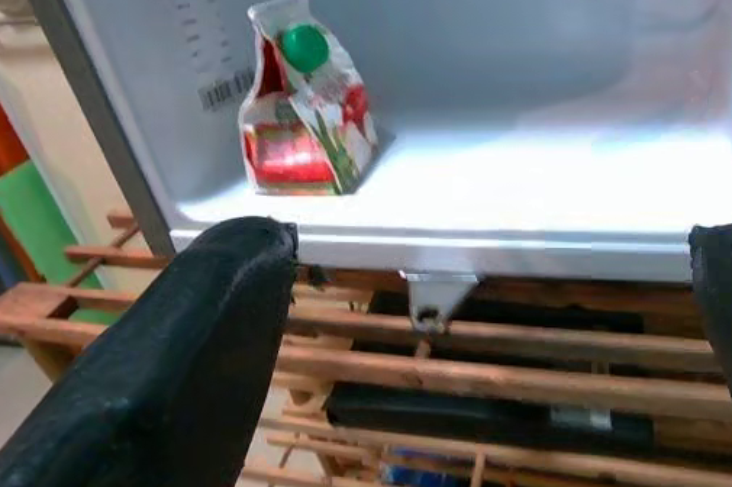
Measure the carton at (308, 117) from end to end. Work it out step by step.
Physical span ~ 12.6 cm
Endpoints: (308, 0), (308, 194)
Apparent span = 194 - 0 = 194 px
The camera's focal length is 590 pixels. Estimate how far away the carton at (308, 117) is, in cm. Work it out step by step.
Distance from the camera = focal length * physical span / apparent span = 590 * 12.6 / 194 = 38.3 cm
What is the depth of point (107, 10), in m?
0.33
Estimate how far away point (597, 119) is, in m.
0.41
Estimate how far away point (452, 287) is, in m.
0.34
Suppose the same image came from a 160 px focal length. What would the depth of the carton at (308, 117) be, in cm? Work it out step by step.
Distance from the camera = focal length * physical span / apparent span = 160 * 12.6 / 194 = 10.4 cm
